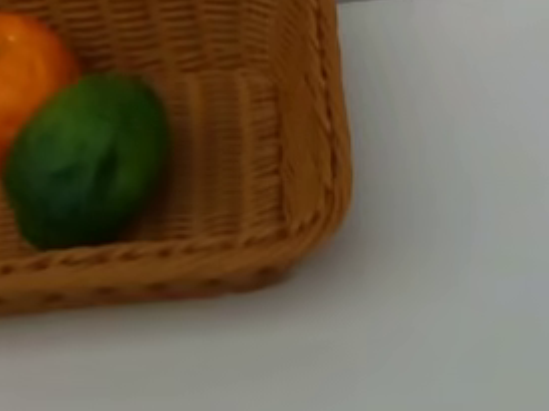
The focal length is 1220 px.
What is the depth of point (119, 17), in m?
0.626
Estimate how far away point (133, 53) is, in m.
0.640
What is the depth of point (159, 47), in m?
0.639
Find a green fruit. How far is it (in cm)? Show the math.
Pixel: (83, 167)
Opposite edges: (23, 233), (153, 92)
Size in pixels = sqrt((153 - 23)^2 + (233 - 92)^2) = 192 px
True size ≈ 8.7 cm
Distance from the camera = focal length * true size / size in pixels = 1220 * 8.7 / 192 = 55.3 cm
